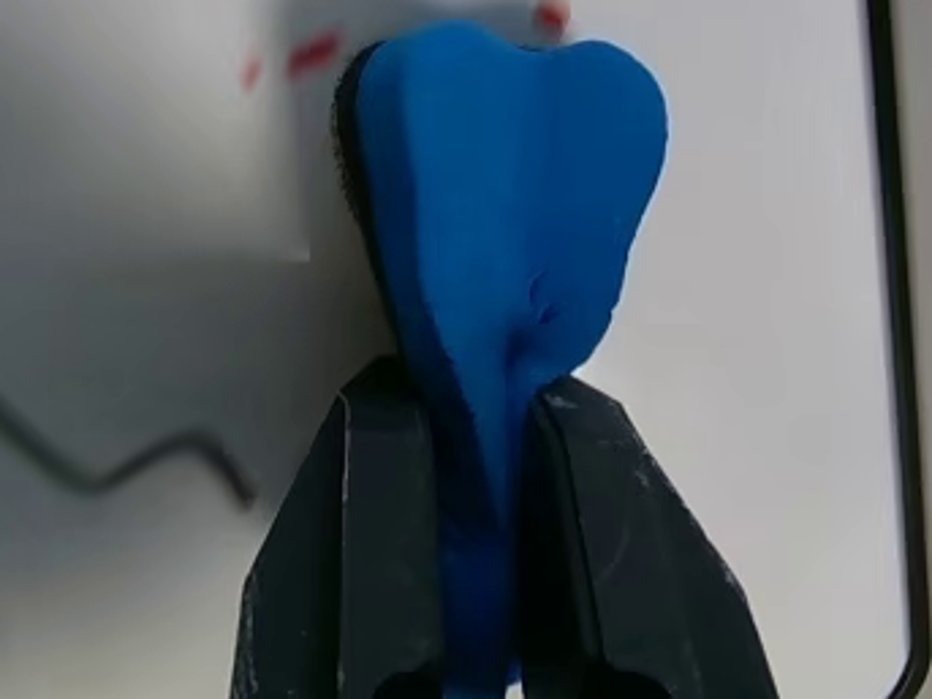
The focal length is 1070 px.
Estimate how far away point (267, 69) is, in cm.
12.4
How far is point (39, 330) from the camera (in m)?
0.123
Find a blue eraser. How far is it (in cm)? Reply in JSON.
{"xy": [509, 161], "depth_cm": 11.2}
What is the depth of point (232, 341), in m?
0.130
